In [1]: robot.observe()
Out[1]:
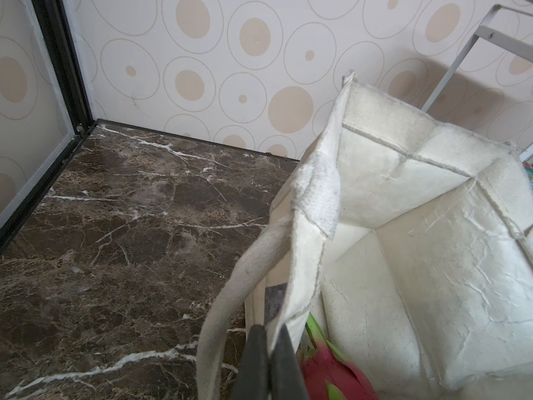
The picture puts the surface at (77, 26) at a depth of 41.6 centimeters.
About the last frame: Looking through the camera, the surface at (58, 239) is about 32.1 centimeters away.
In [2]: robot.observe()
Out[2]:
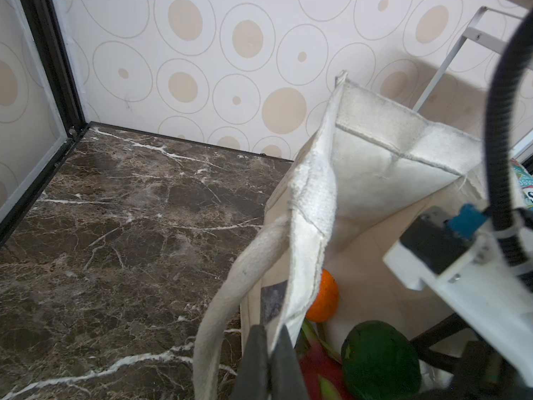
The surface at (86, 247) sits 32.8 centimeters from the camera.
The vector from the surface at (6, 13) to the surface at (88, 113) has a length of 18.4 centimeters.
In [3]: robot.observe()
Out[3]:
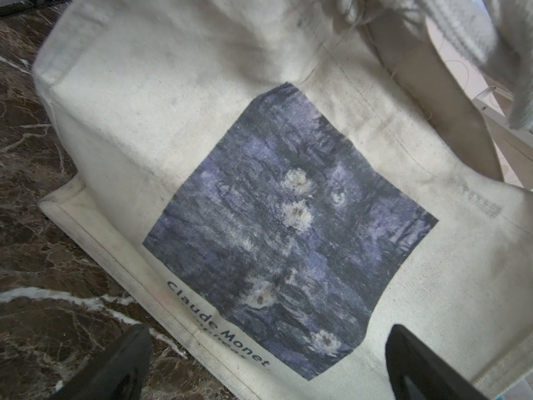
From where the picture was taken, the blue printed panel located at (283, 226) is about 16.5 centimeters away.
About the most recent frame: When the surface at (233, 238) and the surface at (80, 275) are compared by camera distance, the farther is the surface at (80, 275).
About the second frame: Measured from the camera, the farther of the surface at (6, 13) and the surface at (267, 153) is the surface at (267, 153).
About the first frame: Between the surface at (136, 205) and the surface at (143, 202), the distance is 1.2 centimeters.
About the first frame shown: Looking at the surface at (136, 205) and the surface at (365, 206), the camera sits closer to the surface at (365, 206).
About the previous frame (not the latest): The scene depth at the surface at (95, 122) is 51.0 centimeters.
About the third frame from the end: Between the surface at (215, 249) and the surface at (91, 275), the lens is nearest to the surface at (91, 275).
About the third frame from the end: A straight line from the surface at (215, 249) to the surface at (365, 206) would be 23.1 centimeters long.
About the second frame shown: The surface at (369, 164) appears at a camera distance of 19.8 centimeters.
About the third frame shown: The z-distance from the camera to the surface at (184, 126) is 15.1 centimeters.
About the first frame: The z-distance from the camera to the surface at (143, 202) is 39.4 centimeters.
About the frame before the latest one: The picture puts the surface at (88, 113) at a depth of 51.3 centimeters.
